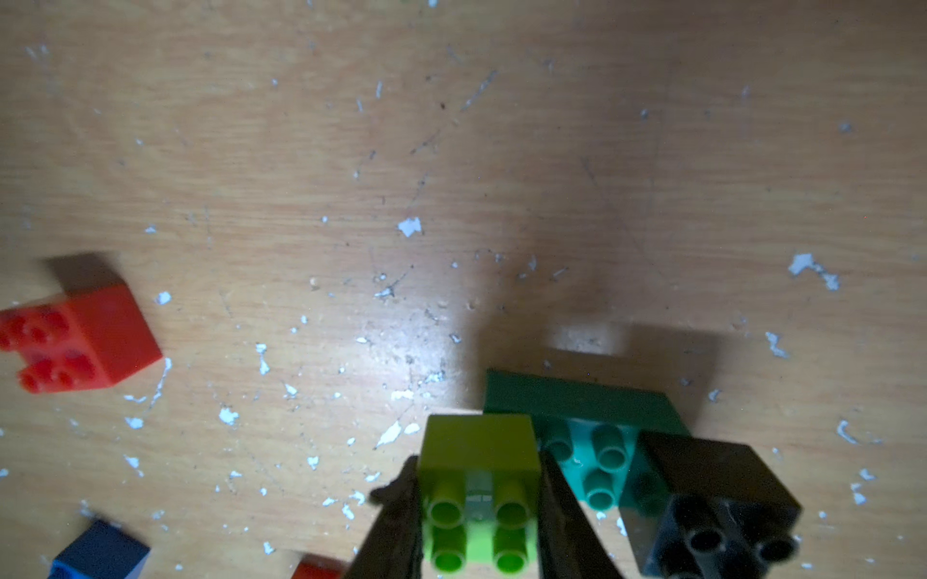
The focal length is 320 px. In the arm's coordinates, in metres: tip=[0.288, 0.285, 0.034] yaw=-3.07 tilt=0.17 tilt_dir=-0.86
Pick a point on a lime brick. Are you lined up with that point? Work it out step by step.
Lime brick: at (479, 446)
Spot straight below the gripper: (470, 471)
Gap right in the picture ≈ 0.003 m
Gap up in the picture ≈ 0.016 m
Picture right, in the arm's axes = (cos(yaw), sin(yaw)) = (cos(-3.07), sin(-3.07)) = (-0.997, -0.072)
Picture up, in the arm's axes = (-sin(yaw), cos(yaw)) = (0.072, -0.997)
Move = gap right × picture right + gap up × picture up = 0.003 × (-0.997, -0.072) + 0.016 × (0.072, -0.997) = (-0.002, -0.016) m
New position = tip + move = (0.288, 0.285) + (-0.002, -0.016) = (0.286, 0.269) m
Length of the move = √((-0.002)² + (-0.016)²) = 0.016 m
Lined up (within 0.02 m)? 0.016 < 0.02, so yes
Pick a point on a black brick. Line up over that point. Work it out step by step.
Black brick: at (717, 491)
Spot straight below the gripper: (470, 471)
Gap right in the picture ≈ 0.059 m
Gap up in the picture ≈ 0.013 m (measured parallel to the ground, though from here the point appears below the landing spot)
Picture right, in the arm's axes = (cos(yaw), sin(yaw)) = (cos(-3.07), sin(-3.07)) = (-0.997, -0.072)
Picture up, in the arm's axes = (-sin(yaw), cos(yaw)) = (0.072, -0.997)
Move = gap right × picture right + gap up × picture up = 0.059 × (-0.997, -0.072) + 0.013 × (0.072, -0.997) = (-0.058, -0.017) m
New position = tip + move = (0.288, 0.285) + (-0.058, -0.017) = (0.230, 0.268) m
Length of the move = √((-0.058)² + (-0.017)²) = 0.060 m
Lined up already (within 0.02 m)? 0.060 ≥ 0.02, so no
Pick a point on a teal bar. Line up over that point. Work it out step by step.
Teal bar: at (577, 401)
Spot straight below the gripper: (470, 471)
Gap right in the picture ≈ 0.032 m
Gap up in the picture ≈ 0.014 m
Picture right, in the arm's axes = (cos(yaw), sin(yaw)) = (cos(-3.07), sin(-3.07)) = (-0.997, -0.072)
Picture up, in the arm's axes = (-sin(yaw), cos(yaw)) = (0.072, -0.997)
Move = gap right × picture right + gap up × picture up = 0.032 × (-0.997, -0.072) + 0.014 × (0.072, -0.997) = (-0.031, -0.016) m
New position = tip + move = (0.288, 0.285) + (-0.031, -0.016) = (0.257, 0.269) m
Length of the move = √((-0.031)² + (-0.016)²) = 0.035 m
Lined up already (within 0.02 m)? 0.035 ≥ 0.02, so no
